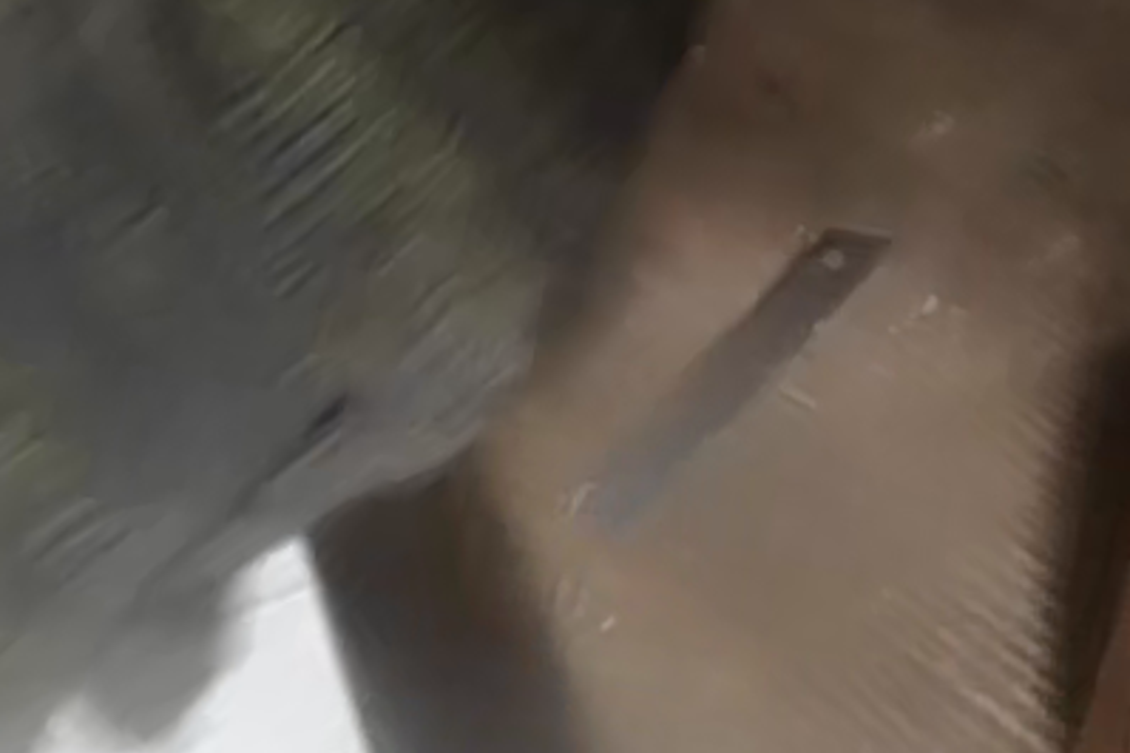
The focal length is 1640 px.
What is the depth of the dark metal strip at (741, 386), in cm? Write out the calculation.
Endpoints: (871, 234), (594, 523)
True span: about 9.7 cm
Span in pixels = sqrt((871 - 594)^2 + (523 - 234)^2) = 400 px
Distance from the camera = focal length * true span / span in pixels = 1640 * 9.7 / 400 = 39.8 cm
